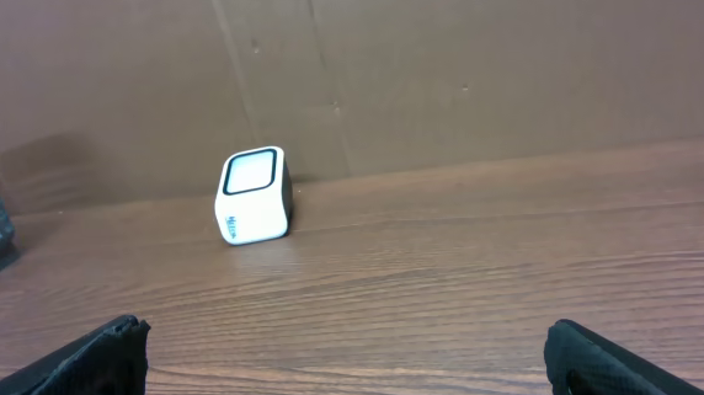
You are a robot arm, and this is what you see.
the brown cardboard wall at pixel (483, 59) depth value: 0.535 m
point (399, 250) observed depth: 0.443 m
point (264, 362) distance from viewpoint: 0.339 m
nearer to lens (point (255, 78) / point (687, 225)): point (687, 225)
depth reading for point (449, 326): 0.332 m
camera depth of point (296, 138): 0.646 m
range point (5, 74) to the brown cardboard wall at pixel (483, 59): 0.810 m
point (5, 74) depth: 0.704 m
